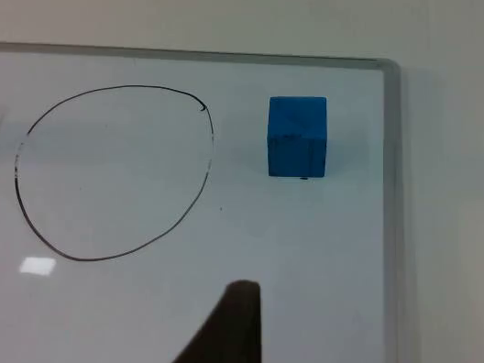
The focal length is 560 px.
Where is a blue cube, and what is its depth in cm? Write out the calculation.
Pixel: (297, 137)
Edges: (297, 96), (297, 177)
Apparent span = 177 - 96 = 81 px
Actual span ~ 7.0 cm
Distance = focal length * actual span / apparent span = 560 * 7.0 / 81 = 48.4 cm
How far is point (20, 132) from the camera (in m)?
0.542
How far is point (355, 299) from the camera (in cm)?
41.5
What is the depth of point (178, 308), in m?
0.415
